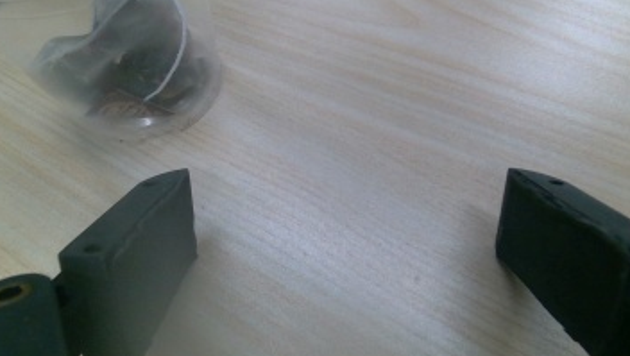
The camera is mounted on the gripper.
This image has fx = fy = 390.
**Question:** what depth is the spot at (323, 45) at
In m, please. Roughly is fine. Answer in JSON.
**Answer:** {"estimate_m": 0.14}

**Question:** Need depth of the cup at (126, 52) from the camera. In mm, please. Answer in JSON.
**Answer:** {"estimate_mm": 96}

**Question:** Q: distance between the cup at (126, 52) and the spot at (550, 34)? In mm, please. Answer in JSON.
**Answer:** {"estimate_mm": 142}

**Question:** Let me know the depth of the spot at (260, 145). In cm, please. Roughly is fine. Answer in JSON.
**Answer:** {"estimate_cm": 12}

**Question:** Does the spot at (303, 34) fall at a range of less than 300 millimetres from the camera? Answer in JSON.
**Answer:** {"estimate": true}

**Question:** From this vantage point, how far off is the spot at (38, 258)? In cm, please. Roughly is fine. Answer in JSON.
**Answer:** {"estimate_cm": 10}

